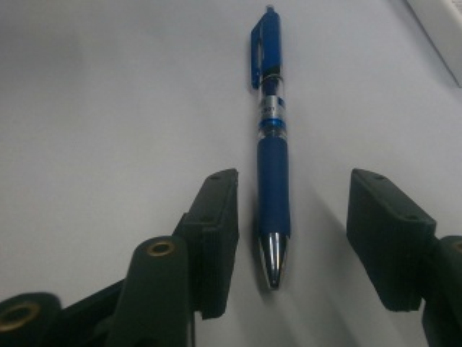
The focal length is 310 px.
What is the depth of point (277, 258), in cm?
9.7
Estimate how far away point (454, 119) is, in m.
0.140
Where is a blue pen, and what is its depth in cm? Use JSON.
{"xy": [272, 158], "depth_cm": 11.5}
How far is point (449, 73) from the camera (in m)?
0.157
